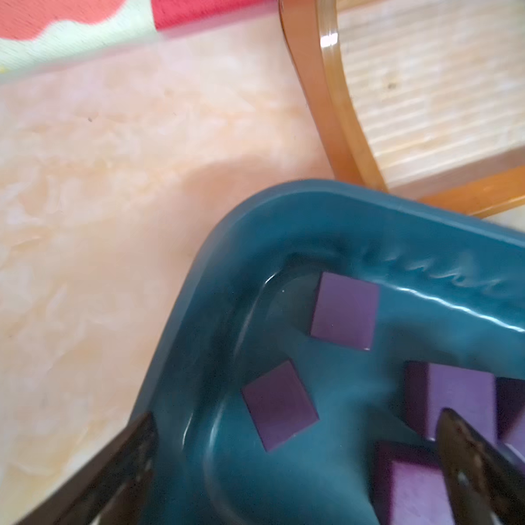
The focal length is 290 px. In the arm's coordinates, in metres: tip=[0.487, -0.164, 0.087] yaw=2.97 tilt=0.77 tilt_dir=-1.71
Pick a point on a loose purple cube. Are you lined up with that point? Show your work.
Loose purple cube: at (280, 404)
Going straight down, the gripper lands at: (296, 399)
Offset right in the image ≈ -0.008 m
Offset up in the image ≈ -0.001 m
Image right, in the arm's axes = (cos(yaw), sin(yaw)) = (cos(2.97), sin(2.97)) = (-0.985, 0.171)
Image up, in the arm's axes = (-sin(yaw), cos(yaw)) = (-0.171, -0.985)
Move = offset right × image right + offset up × image up = -0.008 × (-0.985, 0.171) + (-0.001) × (-0.171, -0.985) = (0.008, 0.000) m
Goal = tip + move = (0.487, -0.164) + (0.008, 0.000) = (0.495, -0.164) m
Length of the move = √(0.008² + 0.000²) = 0.008 m
Lined up (within 0.02 m)? 0.008 < 0.02, so yes
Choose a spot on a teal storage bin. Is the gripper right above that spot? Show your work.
Teal storage bin: at (224, 282)
Going straight down, the gripper lands at: (296, 399)
Offset right in the image ≈ -0.032 m
Offset up in the image ≈ 0.049 m
Image right, in the arm's axes = (cos(yaw), sin(yaw)) = (cos(2.97), sin(2.97)) = (-0.985, 0.171)
Image up, in the arm's axes = (-sin(yaw), cos(yaw)) = (-0.171, -0.985)
Move = offset right × image right + offset up × image up = -0.032 × (-0.985, 0.171) + 0.049 × (-0.171, -0.985) = (0.023, -0.054) m
Goal = tip + move = (0.487, -0.164) + (0.023, -0.054) = (0.510, -0.218) m
Length of the move = √(0.023² + (-0.054)²) = 0.059 m
Lined up (within 0.02 m)? 0.059 ≥ 0.02, so no
